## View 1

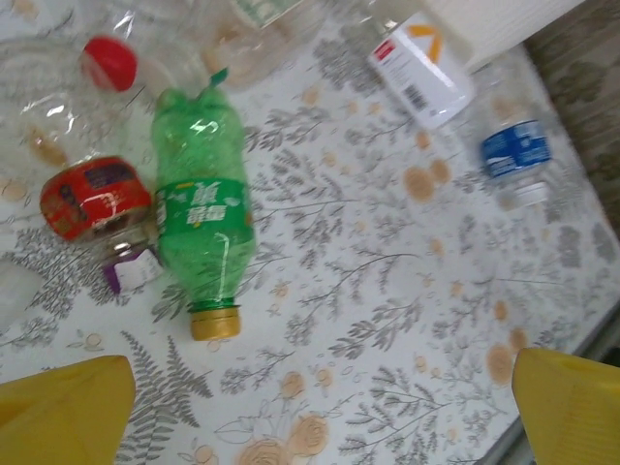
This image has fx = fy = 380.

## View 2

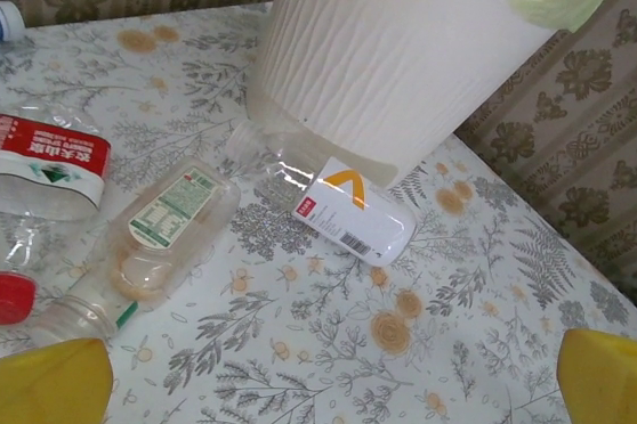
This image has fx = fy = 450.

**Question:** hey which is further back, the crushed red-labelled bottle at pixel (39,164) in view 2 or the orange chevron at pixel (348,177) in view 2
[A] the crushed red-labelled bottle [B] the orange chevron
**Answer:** B

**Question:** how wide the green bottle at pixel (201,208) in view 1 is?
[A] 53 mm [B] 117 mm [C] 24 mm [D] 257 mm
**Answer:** A

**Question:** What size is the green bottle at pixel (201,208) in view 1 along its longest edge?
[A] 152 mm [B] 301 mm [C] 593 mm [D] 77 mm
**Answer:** A

